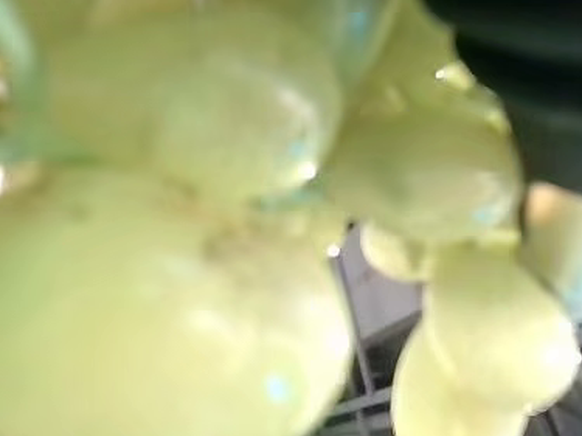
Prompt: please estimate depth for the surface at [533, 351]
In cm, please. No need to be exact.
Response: 8 centimetres

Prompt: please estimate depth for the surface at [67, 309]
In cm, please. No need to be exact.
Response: 7 centimetres

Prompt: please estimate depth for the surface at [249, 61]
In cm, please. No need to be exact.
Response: 8 centimetres

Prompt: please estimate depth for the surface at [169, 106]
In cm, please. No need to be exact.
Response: 8 centimetres

